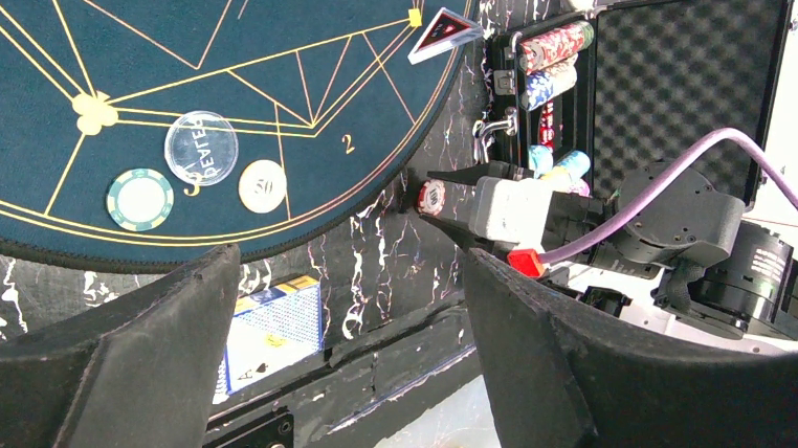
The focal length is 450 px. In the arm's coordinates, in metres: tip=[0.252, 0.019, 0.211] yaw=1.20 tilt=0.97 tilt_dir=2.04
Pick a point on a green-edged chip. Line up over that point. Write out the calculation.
Green-edged chip: pixel (140, 192)
Going straight down, the gripper lands at: (140, 181)
Error right in the image ≈ -0.001 m
Error up in the image ≈ -0.007 m
Image right, in the arm's axes = (cos(yaw), sin(yaw)) = (cos(1.20), sin(1.20)) = (0.362, 0.932)
Image up, in the arm's axes = (-sin(yaw), cos(yaw)) = (-0.932, 0.362)
Move = error right · image right + error up · image up = -0.001 · (0.362, 0.932) + (-0.007) · (-0.932, 0.362) = (0.006, -0.003) m
Target = tip + move = (0.252, 0.019) + (0.006, -0.003) = (0.258, 0.016) m
Distance to move = √(0.006² + (-0.003)²) = 0.007 m
Lined up before the move (within 0.02 m)? 0.007 < 0.02, so yes
